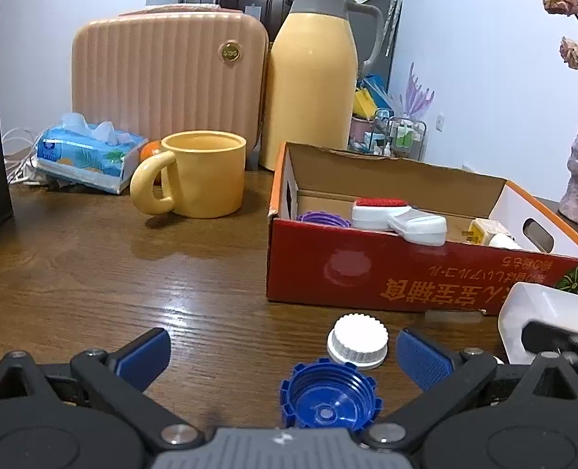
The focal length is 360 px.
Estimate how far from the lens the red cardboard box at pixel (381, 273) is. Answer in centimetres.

24.6

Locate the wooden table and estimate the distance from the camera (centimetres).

(95, 269), 27.1 centimetres

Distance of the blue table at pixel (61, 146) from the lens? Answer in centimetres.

not in the image

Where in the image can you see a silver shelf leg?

not found

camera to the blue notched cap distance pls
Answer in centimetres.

18.1

